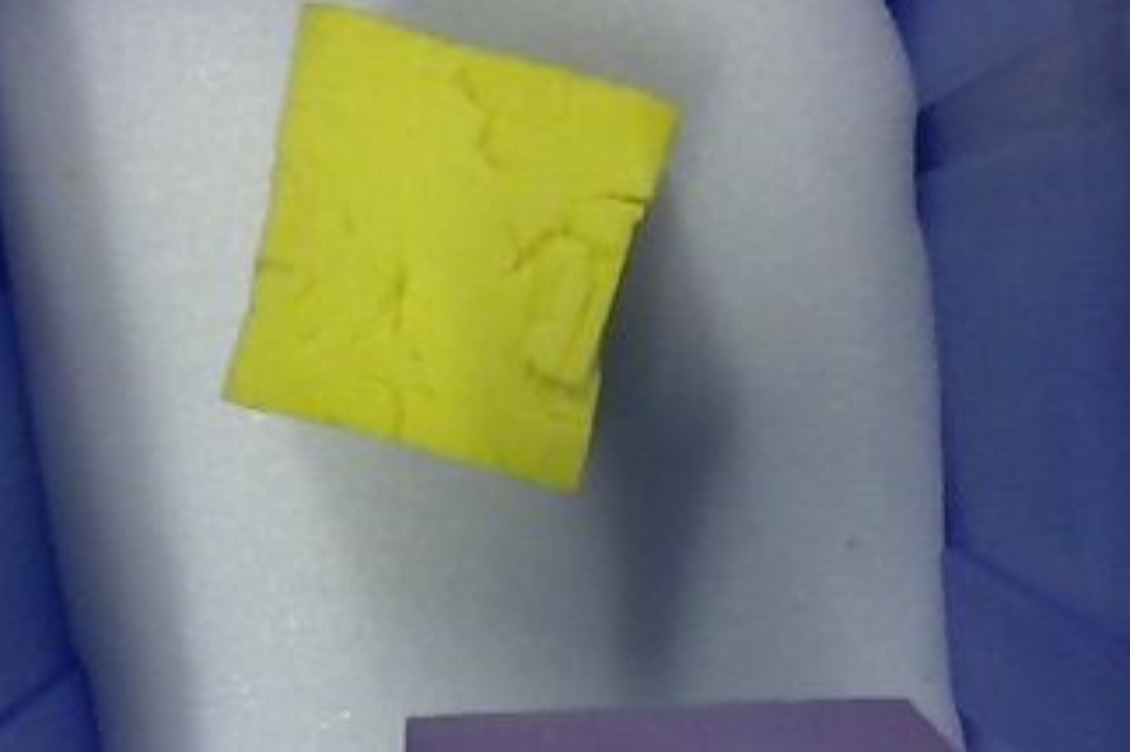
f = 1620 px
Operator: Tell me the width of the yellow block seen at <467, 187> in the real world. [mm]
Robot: 53 millimetres
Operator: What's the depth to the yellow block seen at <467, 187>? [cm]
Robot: 24.4 centimetres
